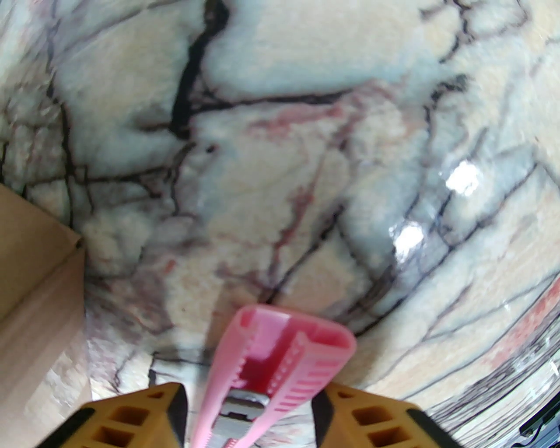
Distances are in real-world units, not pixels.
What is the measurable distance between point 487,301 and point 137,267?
0.112m

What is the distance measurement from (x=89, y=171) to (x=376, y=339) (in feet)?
0.319

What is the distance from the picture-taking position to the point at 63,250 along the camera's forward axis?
7.1 cm

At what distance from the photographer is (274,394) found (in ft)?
0.253

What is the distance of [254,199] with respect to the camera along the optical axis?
67 mm

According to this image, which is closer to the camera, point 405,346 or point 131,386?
point 405,346

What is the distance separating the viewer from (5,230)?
61mm

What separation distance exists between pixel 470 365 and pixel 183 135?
0.431 ft

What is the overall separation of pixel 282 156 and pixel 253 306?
3.9cm

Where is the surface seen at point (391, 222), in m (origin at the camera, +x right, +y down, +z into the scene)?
(0.033, -0.001, 0.064)

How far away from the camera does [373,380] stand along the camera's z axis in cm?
8.9

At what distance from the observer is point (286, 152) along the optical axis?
0.201 feet

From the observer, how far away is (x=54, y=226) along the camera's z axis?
76mm

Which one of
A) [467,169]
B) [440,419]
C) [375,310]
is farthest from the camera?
[440,419]

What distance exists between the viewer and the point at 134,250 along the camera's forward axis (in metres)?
0.079

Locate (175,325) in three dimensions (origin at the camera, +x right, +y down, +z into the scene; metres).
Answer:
(-0.025, 0.032, 0.089)

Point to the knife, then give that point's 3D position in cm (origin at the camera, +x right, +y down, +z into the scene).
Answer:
(280, 372), at (0.8, 4.1, 7.6)

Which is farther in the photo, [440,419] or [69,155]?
[440,419]
